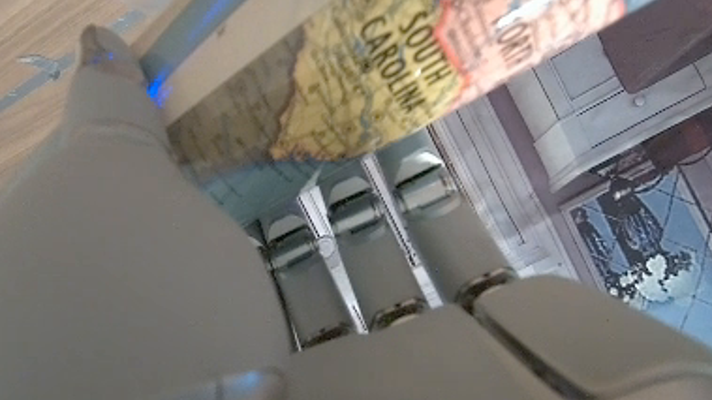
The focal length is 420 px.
**Report the depth value at point column 585, row 235.
Options: 306 millimetres | 581 millimetres**
581 millimetres

**From this vantage point, how far off is point column 4, row 153?
Options: 101 millimetres | 384 millimetres | 158 millimetres | 246 millimetres**
384 millimetres

**Which has the lower depth value, point column 639, row 111 or point column 59, row 32?
Options: point column 639, row 111 | point column 59, row 32**
point column 59, row 32

**Estimate depth: point column 635, row 107.
Options: 574 millimetres | 1006 millimetres**
574 millimetres

**How far away does point column 534, row 239 sit from the point where this was shot?
Options: 219 millimetres | 358 millimetres | 584 millimetres**
584 millimetres

